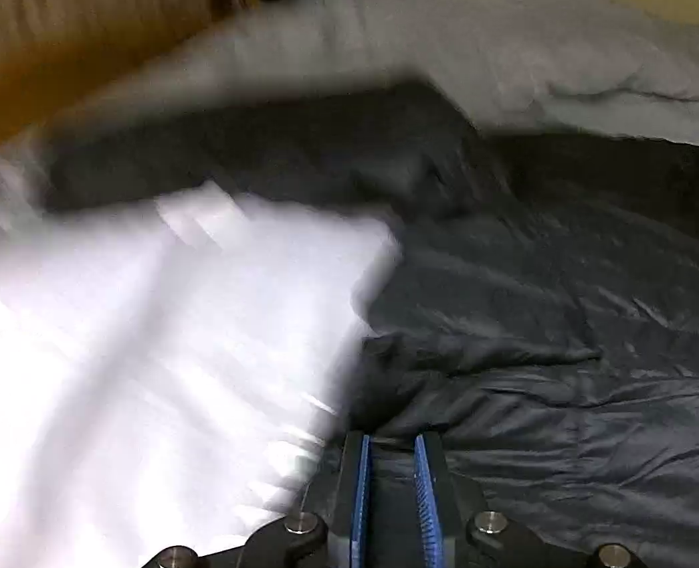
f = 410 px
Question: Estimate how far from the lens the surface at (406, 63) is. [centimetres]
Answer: 50.0 cm

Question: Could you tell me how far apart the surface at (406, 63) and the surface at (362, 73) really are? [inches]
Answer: 2.4 in

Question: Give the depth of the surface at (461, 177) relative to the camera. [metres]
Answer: 0.279 m

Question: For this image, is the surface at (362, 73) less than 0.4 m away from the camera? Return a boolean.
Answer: false

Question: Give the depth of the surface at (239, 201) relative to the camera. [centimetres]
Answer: 35.7 cm

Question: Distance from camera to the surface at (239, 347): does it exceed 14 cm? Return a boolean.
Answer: true

